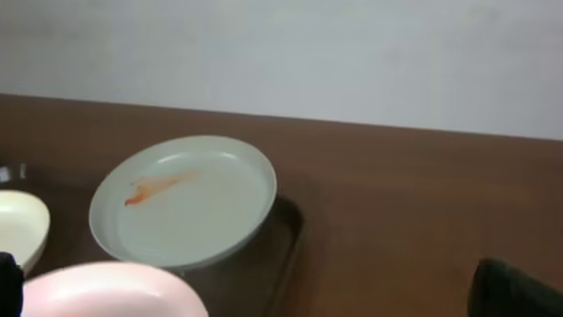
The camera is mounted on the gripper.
what is distance of the back plate near (185,200) to the camera
19.5 in.

Can you tell how far the tray near (277,246) is from the camera?
17.0 in.

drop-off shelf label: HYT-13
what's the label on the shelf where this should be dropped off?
the drop-off shelf label is HYT-13.

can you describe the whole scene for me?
a brown surface with a pale wall behind it has some dishes on the left, with a dark tray under or beside them. there's a pale grey-white plate, a pink dish nearer the camera and part of a whitish dish at the left edge. the right side of the surface is mostly clear, and black gripper parts show at the lower edges.

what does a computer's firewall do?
filters network traffic

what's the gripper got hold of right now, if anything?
nothing, it looks empty

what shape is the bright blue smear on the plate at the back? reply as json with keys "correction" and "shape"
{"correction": "the smear is orange-red, not blue", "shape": "a slanted streak"}

